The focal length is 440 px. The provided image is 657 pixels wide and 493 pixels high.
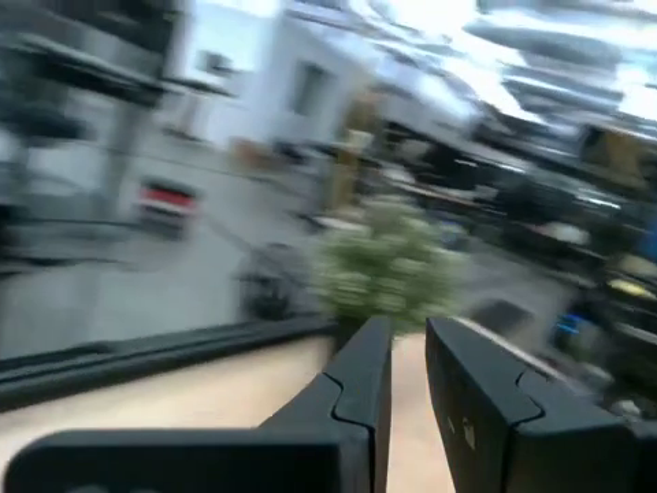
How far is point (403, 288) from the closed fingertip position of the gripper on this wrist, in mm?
337

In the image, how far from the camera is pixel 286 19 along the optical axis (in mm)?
3441

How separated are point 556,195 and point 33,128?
380.3 cm

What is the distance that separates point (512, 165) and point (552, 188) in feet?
1.364

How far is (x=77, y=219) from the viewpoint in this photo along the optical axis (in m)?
2.097

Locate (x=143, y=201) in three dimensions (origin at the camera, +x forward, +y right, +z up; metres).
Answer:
(2.681, -1.076, 0.260)

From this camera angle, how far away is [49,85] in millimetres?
1994

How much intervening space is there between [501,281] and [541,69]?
1.930 m

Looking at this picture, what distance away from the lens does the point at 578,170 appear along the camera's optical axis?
373.8cm

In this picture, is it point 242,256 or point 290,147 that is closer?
point 242,256

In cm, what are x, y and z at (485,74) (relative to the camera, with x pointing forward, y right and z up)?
(396.4, 144.2, 157.7)

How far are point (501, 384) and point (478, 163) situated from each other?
172.32 inches

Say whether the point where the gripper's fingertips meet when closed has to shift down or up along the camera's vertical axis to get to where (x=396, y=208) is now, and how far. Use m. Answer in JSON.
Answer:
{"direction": "up", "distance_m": 0.062}

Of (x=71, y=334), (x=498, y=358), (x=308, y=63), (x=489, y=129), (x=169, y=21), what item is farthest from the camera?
(x=489, y=129)

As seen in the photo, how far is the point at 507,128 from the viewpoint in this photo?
13.133 ft

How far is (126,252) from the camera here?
7.739 ft

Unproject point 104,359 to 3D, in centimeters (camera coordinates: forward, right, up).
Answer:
(38.8, -18.8, -9.6)

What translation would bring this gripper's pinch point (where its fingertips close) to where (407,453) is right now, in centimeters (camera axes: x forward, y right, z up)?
(32.1, 5.9, -18.5)

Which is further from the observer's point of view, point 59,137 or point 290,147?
point 290,147

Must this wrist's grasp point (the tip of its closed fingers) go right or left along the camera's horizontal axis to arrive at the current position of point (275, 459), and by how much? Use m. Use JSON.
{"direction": "left", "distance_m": 0.023}

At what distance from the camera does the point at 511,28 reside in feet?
12.506

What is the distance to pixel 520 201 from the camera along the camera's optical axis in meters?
4.011

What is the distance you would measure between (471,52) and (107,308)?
3638 mm

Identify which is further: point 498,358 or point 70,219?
point 70,219

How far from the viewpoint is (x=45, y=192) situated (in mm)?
2034

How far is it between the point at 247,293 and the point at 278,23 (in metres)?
2.399

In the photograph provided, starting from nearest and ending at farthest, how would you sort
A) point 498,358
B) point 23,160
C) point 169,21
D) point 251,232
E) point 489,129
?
point 498,358, point 23,160, point 169,21, point 251,232, point 489,129
